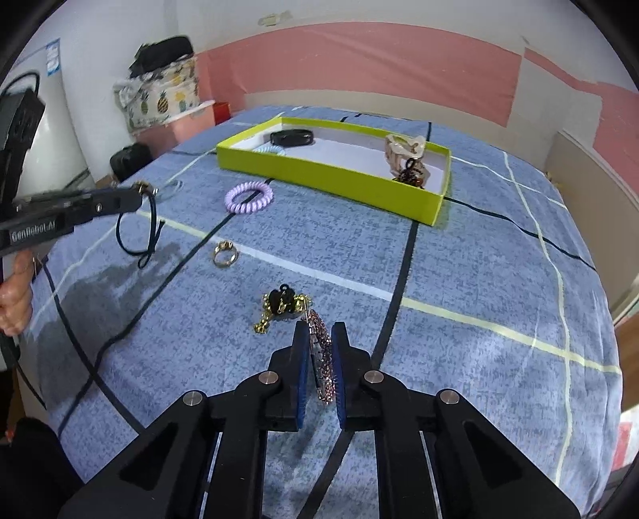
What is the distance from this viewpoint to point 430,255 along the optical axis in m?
0.184

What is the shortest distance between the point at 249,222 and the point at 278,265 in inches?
2.39

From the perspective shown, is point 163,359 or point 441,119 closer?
point 163,359

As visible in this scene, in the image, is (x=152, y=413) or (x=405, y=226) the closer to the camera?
(x=152, y=413)

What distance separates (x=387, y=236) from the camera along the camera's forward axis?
199mm

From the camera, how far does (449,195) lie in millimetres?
248

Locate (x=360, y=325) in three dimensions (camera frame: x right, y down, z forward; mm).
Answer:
(26, 35, 146)

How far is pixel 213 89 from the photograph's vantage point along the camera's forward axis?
1.467m

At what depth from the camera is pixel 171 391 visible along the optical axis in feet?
0.370

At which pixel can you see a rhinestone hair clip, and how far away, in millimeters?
(322, 359), 125 millimeters

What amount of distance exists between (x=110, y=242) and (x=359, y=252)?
0.891ft

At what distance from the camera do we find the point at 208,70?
1334 mm

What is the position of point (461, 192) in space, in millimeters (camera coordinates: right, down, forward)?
(174, -92, 252)

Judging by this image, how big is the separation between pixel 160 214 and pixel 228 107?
1.680 meters

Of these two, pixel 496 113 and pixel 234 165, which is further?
pixel 496 113

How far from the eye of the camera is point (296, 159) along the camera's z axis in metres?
0.230

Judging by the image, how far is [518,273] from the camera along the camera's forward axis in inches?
6.64

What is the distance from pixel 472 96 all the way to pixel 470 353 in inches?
54.79
